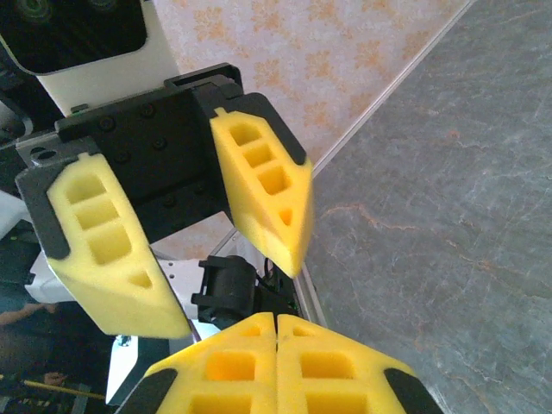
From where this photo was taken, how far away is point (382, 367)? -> About 6.4 centimeters.
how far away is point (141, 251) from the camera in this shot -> About 9.4 centimeters.
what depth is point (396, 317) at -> About 36.3 centimeters.
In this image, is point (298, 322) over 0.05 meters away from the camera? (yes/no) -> Yes.
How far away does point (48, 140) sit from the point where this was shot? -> About 12.5 centimeters.
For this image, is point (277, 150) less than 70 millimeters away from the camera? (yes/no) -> No.
